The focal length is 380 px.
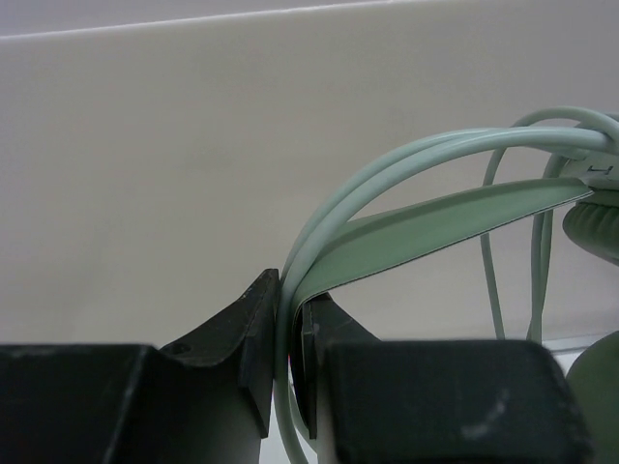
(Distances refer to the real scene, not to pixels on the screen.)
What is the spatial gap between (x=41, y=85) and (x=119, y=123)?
6.8cm

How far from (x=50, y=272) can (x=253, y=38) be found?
14.90 inches

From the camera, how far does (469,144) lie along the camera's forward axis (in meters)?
0.112

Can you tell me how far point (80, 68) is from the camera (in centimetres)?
32.4

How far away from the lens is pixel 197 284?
0.505 meters

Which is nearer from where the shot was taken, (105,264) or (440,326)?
(105,264)

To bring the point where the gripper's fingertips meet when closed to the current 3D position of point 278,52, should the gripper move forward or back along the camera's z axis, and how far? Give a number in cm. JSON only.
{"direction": "forward", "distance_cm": 17.6}

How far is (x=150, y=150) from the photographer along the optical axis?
14.67 inches

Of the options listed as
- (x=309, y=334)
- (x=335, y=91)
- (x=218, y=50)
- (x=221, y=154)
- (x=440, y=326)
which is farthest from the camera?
(x=440, y=326)

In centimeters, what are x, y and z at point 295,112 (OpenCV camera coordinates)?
(-1.6, -11.9, 35.9)

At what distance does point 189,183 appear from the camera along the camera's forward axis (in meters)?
0.398

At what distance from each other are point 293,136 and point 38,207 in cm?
28.5

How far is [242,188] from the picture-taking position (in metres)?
0.408

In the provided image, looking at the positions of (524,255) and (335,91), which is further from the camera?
(524,255)

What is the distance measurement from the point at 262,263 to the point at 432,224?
0.390m

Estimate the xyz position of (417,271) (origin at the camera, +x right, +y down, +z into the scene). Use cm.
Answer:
(14.7, 4.7, 52.6)

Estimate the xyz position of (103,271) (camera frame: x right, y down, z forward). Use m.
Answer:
(-0.262, 0.042, 0.473)

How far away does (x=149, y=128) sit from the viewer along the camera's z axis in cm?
36.0

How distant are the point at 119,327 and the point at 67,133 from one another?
12.05 inches

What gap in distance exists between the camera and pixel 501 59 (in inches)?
13.48

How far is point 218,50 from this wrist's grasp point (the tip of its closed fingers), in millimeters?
258

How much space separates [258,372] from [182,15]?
373 mm

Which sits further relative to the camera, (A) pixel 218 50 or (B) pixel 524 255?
(B) pixel 524 255

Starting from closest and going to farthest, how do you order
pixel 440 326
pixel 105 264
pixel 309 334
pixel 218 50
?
pixel 309 334 < pixel 218 50 < pixel 105 264 < pixel 440 326

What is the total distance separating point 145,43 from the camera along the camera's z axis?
316mm

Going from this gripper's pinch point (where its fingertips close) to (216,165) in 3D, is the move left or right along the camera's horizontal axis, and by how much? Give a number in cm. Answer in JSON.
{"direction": "left", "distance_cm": 9.2}

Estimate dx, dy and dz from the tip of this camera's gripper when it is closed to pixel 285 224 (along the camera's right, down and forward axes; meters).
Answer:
(-0.025, -0.031, 0.298)
